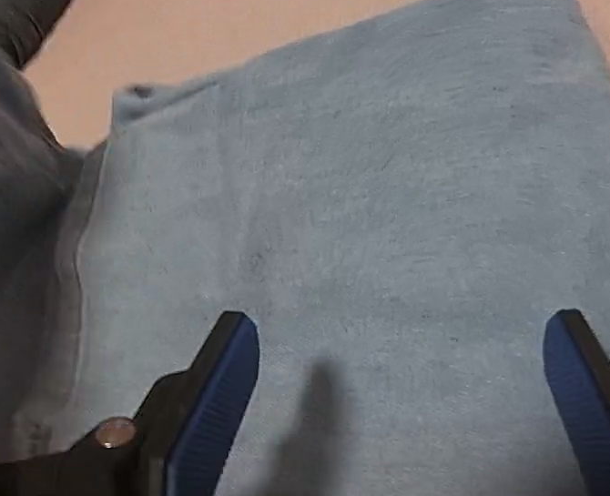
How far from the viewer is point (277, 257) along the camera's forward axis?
0.540 feet

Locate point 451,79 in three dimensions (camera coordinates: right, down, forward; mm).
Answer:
(43, -50, 158)

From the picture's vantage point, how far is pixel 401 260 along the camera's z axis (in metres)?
0.144

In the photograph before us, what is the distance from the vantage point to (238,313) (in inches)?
4.27

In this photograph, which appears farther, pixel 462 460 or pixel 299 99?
pixel 299 99

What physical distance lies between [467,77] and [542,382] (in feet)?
0.302

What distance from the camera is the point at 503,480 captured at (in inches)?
4.21

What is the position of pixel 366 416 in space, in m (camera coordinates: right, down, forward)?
(0.014, 0.041, 0.131)

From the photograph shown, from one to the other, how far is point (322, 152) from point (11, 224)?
0.414ft

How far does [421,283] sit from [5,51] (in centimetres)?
59.7

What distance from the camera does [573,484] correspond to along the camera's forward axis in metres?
0.098

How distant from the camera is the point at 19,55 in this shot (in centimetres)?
55.8

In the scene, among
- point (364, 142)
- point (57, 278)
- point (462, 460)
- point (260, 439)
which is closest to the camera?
point (462, 460)

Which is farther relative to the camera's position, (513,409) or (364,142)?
(364,142)

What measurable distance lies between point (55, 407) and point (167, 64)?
22.8cm

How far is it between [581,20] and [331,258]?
0.106m

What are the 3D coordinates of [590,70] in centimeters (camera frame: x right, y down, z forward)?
(8.0, -5.0, 13.8)

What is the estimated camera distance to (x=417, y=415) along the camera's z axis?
0.125m

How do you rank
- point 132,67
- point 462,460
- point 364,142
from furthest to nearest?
point 132,67 > point 364,142 > point 462,460

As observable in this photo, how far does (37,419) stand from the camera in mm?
180

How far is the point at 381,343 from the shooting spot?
0.452ft

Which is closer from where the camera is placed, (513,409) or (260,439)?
(513,409)

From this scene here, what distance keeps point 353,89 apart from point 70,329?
134 mm
